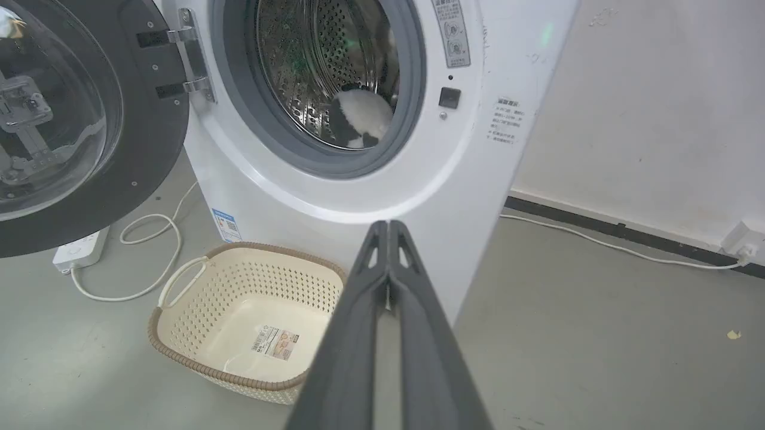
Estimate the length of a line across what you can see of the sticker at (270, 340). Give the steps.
True span ≈ 7.9 cm
Opposite edges: (257, 335), (292, 349)
Span in pixels = sqrt((292 - 257)^2 + (349 - 335)^2) = 38 px
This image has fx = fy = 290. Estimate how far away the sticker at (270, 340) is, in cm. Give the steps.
Depth = focal length * true span / span in pixels = 290 * 7.9 / 38 = 60.3 cm
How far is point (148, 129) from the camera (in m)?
0.45
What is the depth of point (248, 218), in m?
0.64
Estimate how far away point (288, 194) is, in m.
0.56
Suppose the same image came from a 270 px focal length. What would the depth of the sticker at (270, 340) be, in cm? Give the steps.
Depth = focal length * true span / span in pixels = 270 * 7.9 / 38 = 56.1 cm
